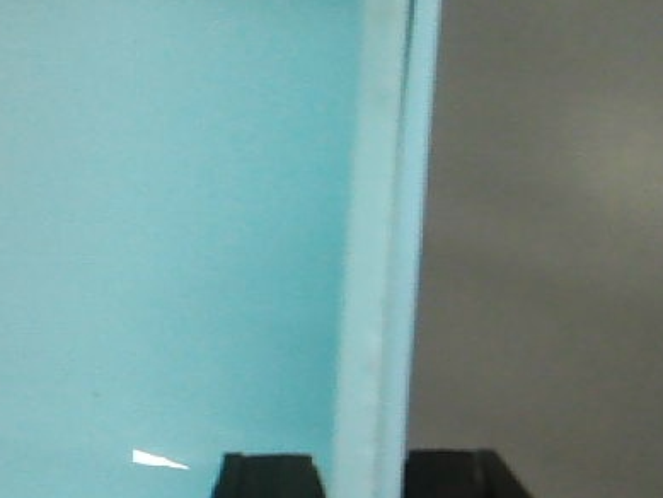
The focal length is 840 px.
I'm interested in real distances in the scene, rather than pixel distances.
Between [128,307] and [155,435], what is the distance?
0.036 metres

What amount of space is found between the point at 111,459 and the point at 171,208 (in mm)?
69

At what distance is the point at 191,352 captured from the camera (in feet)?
0.726

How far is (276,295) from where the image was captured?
0.225m

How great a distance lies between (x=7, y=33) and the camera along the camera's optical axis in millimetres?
210

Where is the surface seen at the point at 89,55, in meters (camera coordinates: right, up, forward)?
(-0.059, 0.047, 0.211)

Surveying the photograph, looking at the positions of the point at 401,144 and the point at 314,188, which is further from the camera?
the point at 314,188

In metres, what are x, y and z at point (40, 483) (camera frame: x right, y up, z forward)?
(-0.077, -0.062, 0.225)

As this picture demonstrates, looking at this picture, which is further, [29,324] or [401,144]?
[29,324]

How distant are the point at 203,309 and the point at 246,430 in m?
0.036

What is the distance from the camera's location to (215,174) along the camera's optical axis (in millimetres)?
219

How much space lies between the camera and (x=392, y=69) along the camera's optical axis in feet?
0.365

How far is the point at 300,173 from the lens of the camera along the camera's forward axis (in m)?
0.220

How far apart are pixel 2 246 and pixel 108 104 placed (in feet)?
0.148

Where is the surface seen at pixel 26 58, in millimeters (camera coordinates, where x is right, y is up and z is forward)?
(-75, 46, 211)

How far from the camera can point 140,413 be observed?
0.225m

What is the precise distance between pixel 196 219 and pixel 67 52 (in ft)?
0.167

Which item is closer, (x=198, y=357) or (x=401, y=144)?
(x=401, y=144)

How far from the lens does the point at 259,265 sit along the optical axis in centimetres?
22.1

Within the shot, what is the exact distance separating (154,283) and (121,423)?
0.039 metres

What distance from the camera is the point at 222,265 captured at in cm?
21.9
